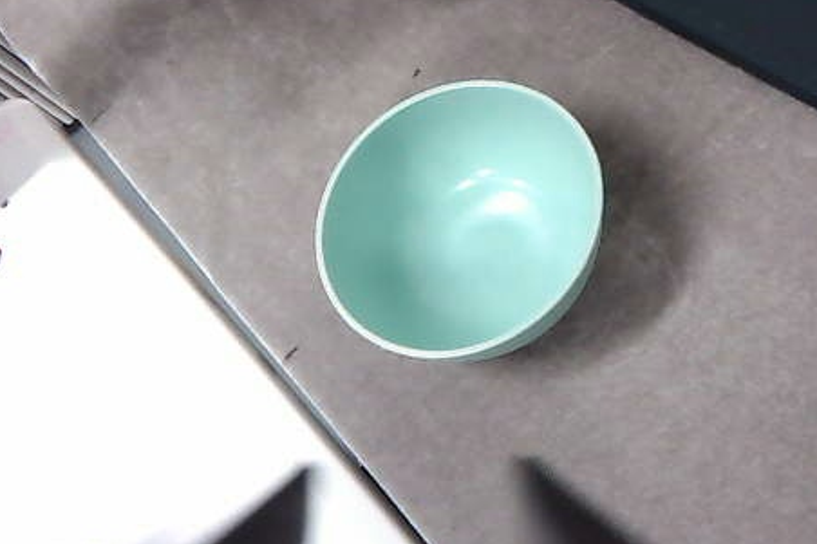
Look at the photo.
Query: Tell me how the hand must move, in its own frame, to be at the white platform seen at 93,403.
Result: left 16.7 cm, down 13.8 cm, forward 27.3 cm
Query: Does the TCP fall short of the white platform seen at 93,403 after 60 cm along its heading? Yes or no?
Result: no
